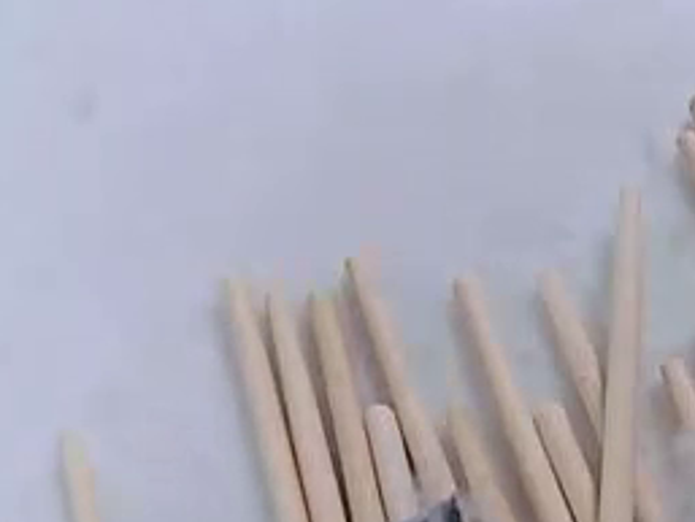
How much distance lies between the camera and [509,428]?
210 millimetres

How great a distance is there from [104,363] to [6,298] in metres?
0.026

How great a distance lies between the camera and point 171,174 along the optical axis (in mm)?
253

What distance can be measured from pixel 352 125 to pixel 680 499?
0.100 meters

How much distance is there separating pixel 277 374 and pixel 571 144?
2.79 inches

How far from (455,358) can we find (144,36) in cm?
10.4

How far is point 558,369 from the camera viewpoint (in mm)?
213

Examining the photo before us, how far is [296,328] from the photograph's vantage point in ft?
0.757

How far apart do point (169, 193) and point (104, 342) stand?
3.3cm

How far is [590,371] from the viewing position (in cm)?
21.0

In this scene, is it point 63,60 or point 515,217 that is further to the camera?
point 63,60

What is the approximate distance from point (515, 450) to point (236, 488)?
0.050 metres

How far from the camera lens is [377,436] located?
214 millimetres

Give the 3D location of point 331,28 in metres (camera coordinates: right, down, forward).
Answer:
(-0.003, -0.048, 0.260)

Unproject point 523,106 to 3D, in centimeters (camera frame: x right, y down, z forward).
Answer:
(3.4, -3.0, 23.9)

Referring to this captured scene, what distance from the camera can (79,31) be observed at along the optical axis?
276 mm

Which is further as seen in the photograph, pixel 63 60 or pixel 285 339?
pixel 63 60

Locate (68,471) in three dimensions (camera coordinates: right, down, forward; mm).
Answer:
(-50, 38, 230)

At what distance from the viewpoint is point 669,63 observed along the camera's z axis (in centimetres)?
23.5

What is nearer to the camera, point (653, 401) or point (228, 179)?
point (653, 401)

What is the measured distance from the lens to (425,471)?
21.0cm
